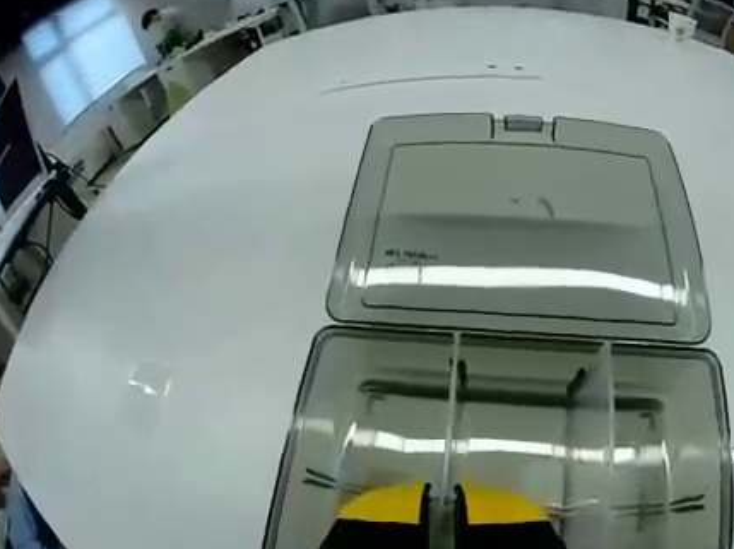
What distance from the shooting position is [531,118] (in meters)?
0.163

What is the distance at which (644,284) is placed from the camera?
0.117 metres

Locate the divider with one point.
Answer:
(452, 421)

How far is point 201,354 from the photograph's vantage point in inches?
8.56

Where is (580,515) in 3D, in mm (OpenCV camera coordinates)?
(82, 95, 101)

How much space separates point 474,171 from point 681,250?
10.5 cm

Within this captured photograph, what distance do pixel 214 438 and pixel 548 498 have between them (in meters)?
0.174

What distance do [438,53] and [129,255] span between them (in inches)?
19.56

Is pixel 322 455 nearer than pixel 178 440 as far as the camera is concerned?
Yes

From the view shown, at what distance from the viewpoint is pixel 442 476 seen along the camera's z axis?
13.1 centimetres

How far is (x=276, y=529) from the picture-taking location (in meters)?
0.100

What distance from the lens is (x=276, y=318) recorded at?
21.7cm

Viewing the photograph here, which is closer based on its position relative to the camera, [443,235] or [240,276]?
[443,235]

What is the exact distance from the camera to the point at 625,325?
113mm

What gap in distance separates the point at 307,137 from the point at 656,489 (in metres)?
0.408

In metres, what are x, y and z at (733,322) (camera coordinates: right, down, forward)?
(0.210, 0.019, 0.127)

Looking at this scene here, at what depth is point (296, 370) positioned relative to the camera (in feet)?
0.623

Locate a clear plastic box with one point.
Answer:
(351, 469)

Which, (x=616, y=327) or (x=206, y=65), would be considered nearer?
(x=616, y=327)
